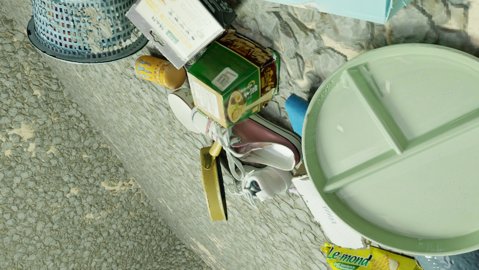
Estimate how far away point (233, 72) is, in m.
0.493
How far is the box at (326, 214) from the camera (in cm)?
57.7
